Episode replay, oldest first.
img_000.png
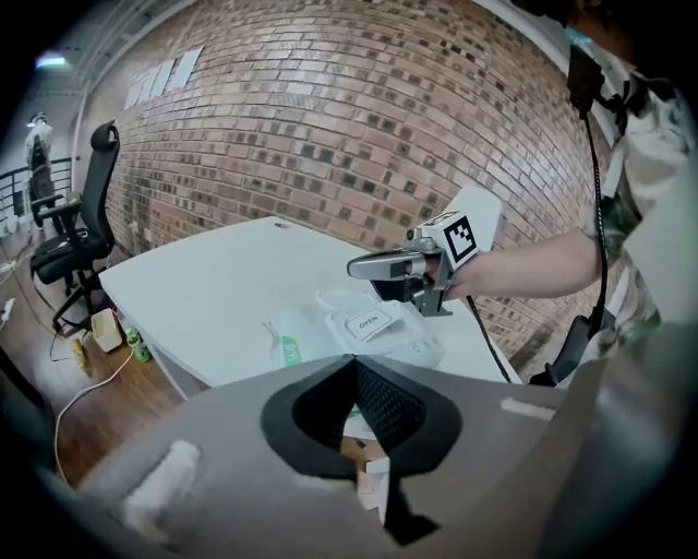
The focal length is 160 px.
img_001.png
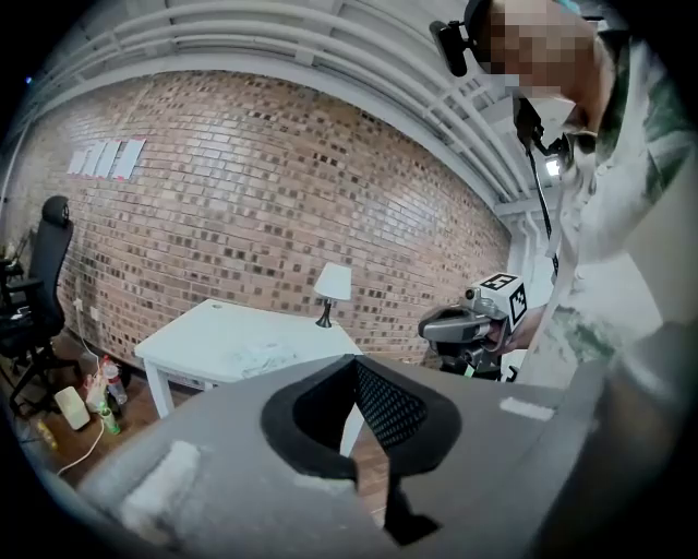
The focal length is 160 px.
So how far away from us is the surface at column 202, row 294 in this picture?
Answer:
approx. 0.733 meters
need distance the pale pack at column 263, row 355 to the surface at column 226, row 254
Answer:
approx. 0.658 meters
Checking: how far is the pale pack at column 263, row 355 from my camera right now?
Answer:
approx. 0.399 meters
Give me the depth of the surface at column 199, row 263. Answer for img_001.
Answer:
approx. 0.712 meters
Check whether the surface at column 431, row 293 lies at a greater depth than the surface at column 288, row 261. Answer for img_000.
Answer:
no
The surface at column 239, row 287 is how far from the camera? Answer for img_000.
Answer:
approx. 0.219 meters
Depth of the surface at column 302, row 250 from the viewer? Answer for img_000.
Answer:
approx. 0.420 meters
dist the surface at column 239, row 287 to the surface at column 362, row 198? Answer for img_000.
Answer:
approx. 0.502 meters
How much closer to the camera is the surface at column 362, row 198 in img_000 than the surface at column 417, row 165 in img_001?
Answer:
0.593 meters
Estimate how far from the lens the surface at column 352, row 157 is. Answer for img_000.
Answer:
approx. 0.503 meters
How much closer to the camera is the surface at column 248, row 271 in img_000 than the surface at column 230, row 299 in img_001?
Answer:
0.538 meters
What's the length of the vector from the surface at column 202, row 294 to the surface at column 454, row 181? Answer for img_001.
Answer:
approx. 2.213 meters
